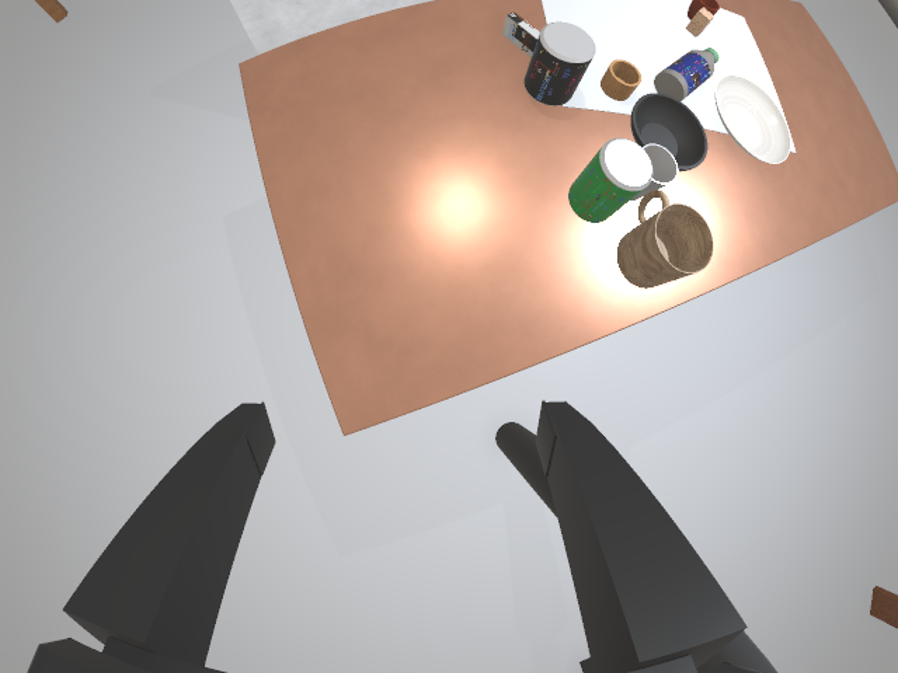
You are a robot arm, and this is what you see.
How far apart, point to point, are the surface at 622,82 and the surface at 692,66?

144 millimeters.

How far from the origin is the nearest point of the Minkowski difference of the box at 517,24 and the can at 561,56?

11 millimeters.

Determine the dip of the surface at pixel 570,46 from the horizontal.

0°.

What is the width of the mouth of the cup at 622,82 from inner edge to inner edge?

43 millimeters.

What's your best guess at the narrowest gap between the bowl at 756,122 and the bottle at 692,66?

17 millimeters.

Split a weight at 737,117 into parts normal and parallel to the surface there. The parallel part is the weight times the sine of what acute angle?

0°.

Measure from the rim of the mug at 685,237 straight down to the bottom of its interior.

102 millimeters.

